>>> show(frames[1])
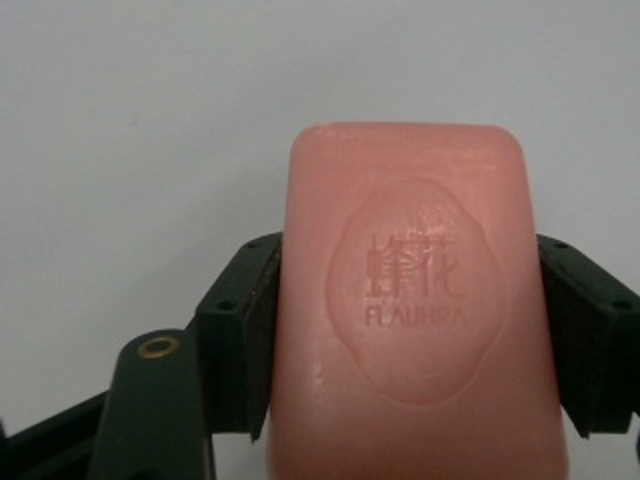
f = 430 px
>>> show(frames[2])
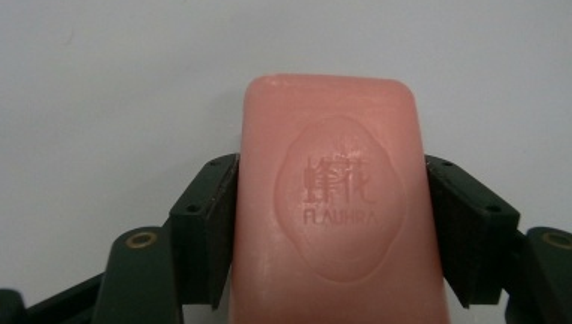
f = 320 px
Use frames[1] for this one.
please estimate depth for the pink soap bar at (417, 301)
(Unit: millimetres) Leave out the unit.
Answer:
69
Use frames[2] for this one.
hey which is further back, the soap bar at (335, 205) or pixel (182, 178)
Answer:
pixel (182, 178)
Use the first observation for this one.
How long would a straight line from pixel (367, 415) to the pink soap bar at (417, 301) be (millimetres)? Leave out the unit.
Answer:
19
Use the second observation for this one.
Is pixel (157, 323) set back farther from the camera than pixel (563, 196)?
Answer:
no
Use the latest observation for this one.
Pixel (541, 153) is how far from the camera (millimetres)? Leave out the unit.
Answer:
120
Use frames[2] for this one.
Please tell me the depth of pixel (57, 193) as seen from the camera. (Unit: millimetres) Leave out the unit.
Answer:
106
